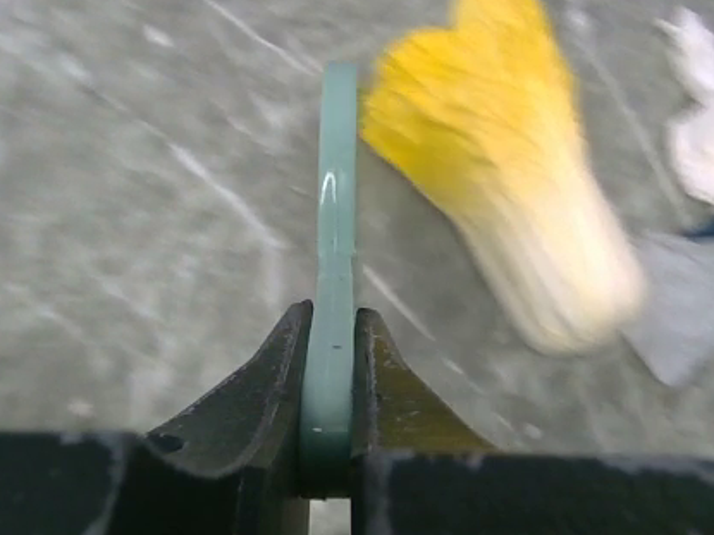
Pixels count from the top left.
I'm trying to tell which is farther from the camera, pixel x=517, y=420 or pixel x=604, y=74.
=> pixel x=604, y=74
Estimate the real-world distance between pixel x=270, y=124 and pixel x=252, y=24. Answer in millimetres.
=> 81
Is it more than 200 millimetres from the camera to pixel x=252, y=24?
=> Yes.
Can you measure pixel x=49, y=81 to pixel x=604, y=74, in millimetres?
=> 379
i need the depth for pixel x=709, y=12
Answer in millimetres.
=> 462
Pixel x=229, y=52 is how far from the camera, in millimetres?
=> 460
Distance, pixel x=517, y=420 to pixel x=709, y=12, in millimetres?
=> 320
